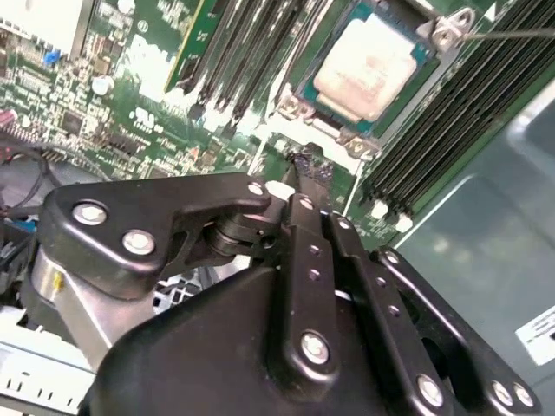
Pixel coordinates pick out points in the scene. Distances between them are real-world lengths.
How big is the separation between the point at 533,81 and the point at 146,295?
21.8cm

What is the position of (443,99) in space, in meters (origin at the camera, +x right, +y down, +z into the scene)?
(0.093, -0.059, 0.190)

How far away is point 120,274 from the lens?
6.5cm

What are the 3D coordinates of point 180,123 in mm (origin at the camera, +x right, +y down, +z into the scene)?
(-57, -49, 205)

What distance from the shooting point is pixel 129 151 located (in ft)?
0.708

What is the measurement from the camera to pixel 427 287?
11.2 centimetres

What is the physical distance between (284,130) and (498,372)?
15.4cm

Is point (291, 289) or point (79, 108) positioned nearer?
point (291, 289)

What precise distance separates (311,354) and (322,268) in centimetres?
3.0

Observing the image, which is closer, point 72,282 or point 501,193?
point 72,282

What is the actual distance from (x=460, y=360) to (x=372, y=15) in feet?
0.503

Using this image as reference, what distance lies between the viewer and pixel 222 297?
72 mm

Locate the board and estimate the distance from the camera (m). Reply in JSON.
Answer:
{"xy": [131, 87], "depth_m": 0.194}

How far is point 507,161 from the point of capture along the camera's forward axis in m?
0.189

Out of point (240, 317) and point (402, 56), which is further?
point (402, 56)

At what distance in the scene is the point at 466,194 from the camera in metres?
0.206

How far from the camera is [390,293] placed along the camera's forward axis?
0.305 ft

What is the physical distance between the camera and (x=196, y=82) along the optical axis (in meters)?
0.186
